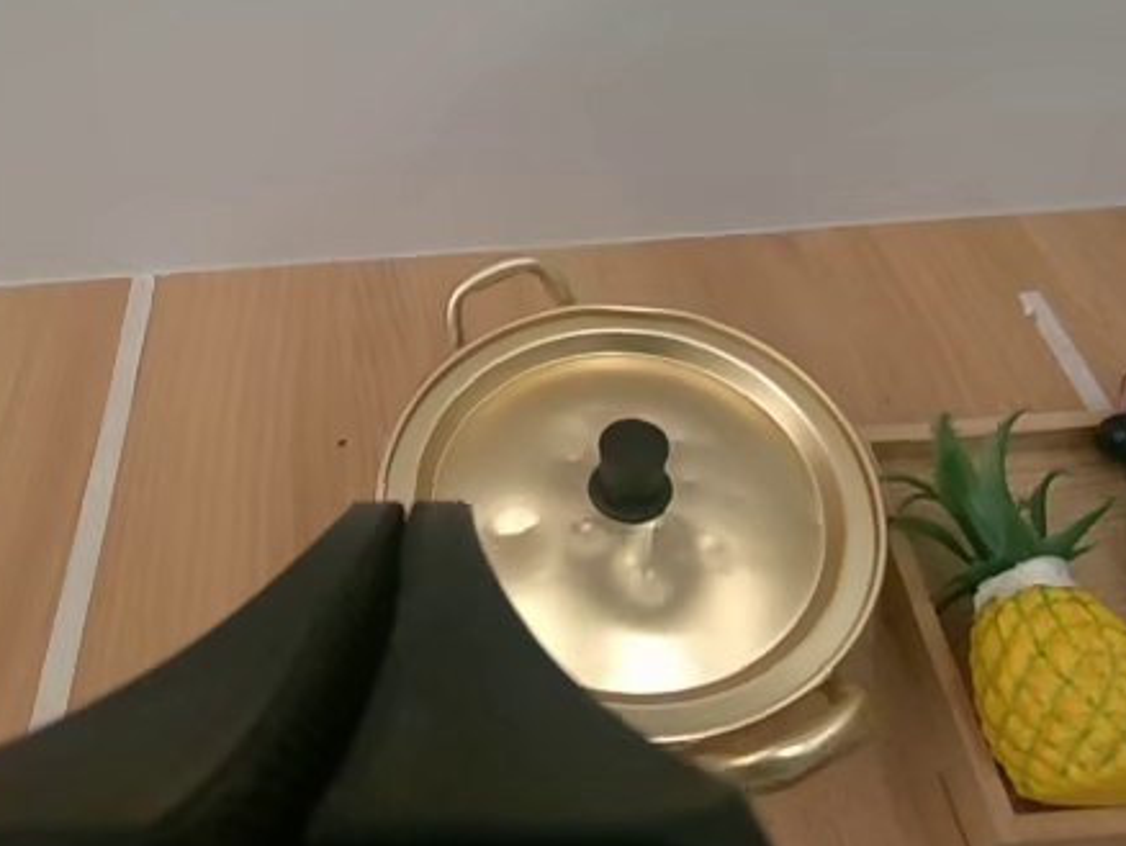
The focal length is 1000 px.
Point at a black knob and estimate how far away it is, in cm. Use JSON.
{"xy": [633, 489], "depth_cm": 32.4}
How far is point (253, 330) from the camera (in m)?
0.498
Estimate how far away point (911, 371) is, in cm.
47.0
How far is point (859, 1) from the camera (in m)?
0.442
